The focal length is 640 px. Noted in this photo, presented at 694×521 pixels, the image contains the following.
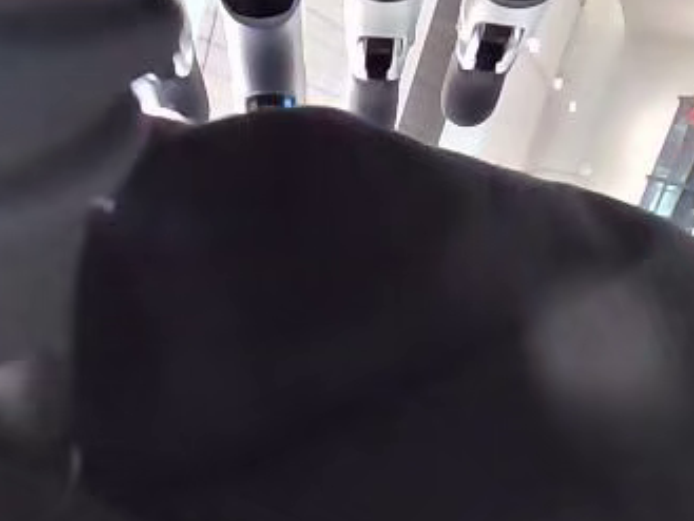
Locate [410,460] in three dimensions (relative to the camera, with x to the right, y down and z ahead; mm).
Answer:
(8, 24, 78)

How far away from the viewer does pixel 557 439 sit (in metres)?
0.082

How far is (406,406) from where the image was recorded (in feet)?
0.263

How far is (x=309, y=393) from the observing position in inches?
3.09

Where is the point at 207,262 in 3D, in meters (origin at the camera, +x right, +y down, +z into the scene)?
(-0.018, 0.000, 0.082)

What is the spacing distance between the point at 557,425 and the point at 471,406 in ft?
0.037

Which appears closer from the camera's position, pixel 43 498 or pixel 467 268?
pixel 43 498

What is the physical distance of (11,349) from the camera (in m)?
0.069

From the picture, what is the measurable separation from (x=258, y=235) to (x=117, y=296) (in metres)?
0.019

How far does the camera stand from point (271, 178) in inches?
3.39

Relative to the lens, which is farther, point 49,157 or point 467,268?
point 467,268

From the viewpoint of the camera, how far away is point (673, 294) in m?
0.092

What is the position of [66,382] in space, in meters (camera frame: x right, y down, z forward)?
(-0.031, 0.014, 0.073)

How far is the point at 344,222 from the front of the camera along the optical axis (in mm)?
86

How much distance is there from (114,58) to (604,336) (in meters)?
0.070

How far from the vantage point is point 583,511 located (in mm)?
79

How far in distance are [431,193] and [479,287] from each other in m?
0.015

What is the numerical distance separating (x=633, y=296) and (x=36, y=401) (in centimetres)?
7.7

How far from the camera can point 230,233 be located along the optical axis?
83 mm

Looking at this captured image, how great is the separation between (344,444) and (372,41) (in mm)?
117

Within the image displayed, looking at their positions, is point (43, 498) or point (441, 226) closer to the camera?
point (43, 498)
